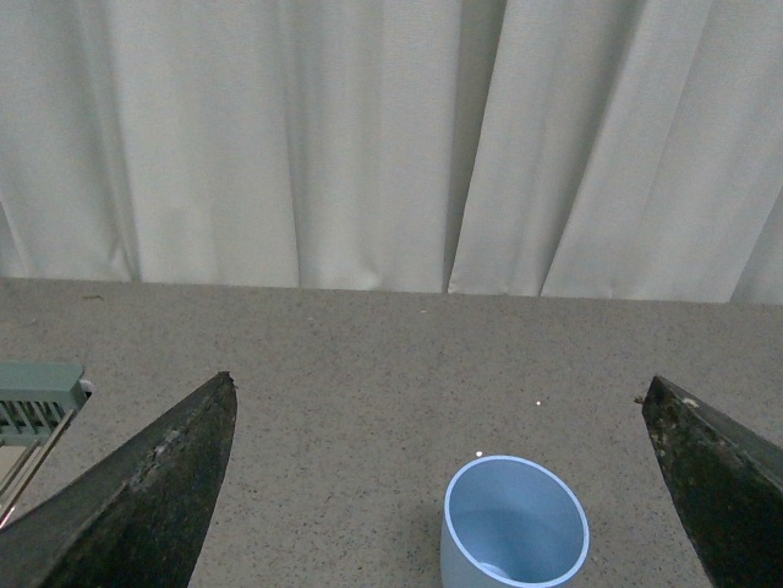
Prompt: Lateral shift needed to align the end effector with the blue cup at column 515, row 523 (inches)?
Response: Right: 2.9 in.

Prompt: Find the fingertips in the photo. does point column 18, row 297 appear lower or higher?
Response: Higher.

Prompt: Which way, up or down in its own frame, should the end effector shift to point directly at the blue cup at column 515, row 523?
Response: Down.

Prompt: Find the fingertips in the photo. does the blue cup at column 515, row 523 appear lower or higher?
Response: Lower.

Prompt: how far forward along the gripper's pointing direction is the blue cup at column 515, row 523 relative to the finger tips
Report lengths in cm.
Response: Approximately 12.6 cm.

